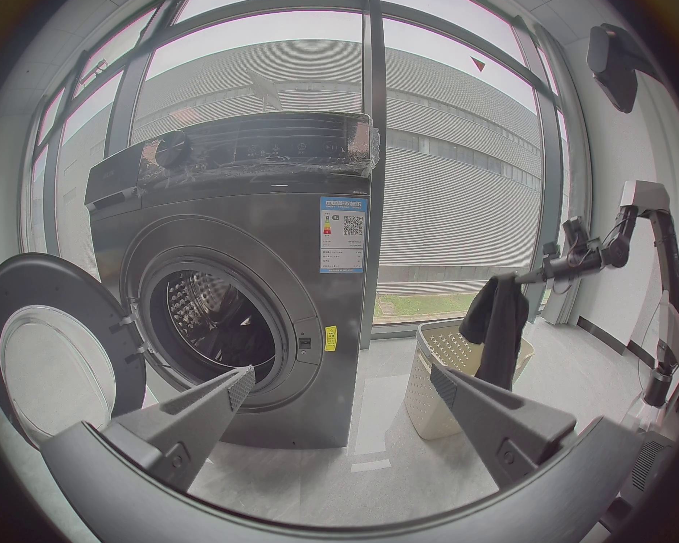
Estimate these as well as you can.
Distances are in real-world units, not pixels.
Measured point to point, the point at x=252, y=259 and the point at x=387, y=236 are 29 inches apart.
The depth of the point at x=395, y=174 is 32 inches.
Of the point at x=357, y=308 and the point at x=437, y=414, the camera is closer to the point at x=357, y=308.
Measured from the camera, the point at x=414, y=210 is 34 inches away.
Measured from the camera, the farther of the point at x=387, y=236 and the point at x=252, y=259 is the point at x=387, y=236.
